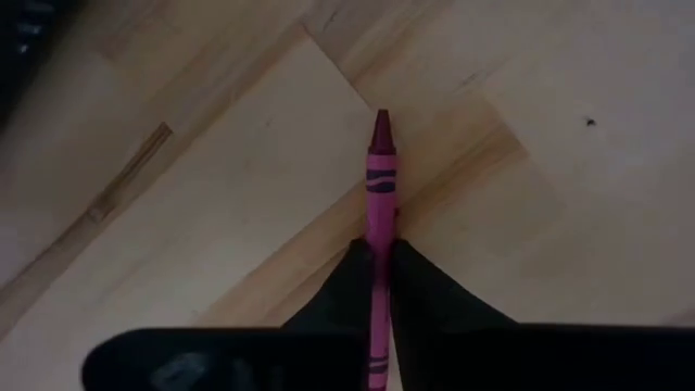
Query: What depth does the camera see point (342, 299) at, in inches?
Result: roughly 2.7 in
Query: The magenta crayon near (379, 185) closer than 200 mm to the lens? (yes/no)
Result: yes
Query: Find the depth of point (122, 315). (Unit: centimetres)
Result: roughly 12.1 cm
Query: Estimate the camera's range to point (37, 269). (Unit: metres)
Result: roughly 0.120 m
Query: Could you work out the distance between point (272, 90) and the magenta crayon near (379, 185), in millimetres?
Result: roughly 38 mm
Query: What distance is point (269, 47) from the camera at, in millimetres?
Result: roughly 89 mm
